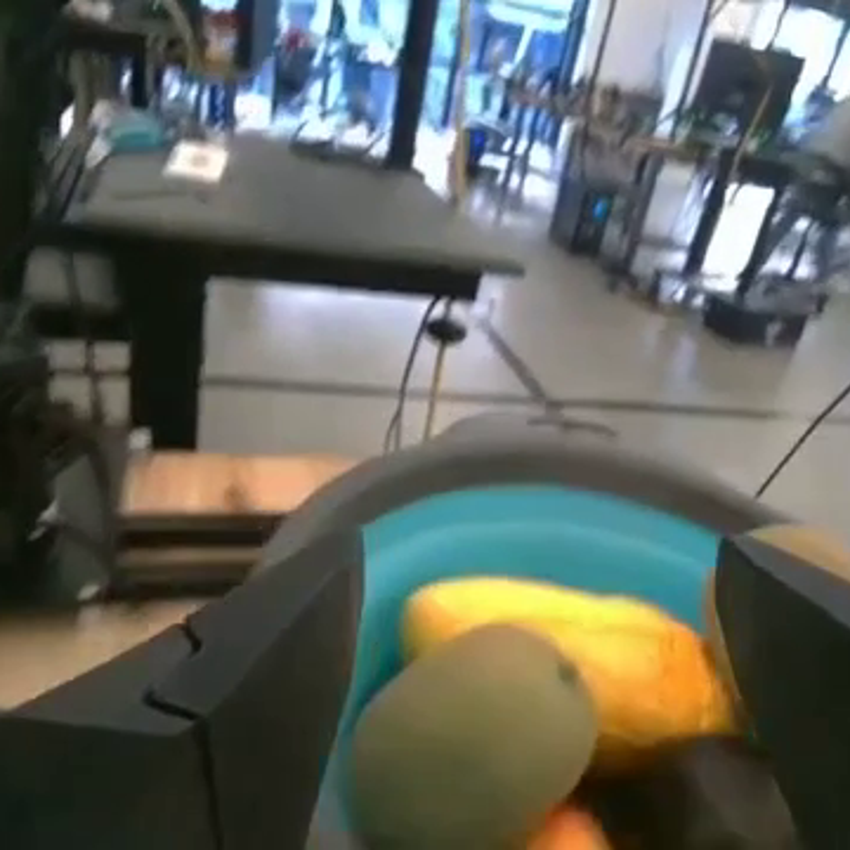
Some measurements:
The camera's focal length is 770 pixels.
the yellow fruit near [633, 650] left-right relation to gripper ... Right
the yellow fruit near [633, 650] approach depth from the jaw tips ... 9.6cm
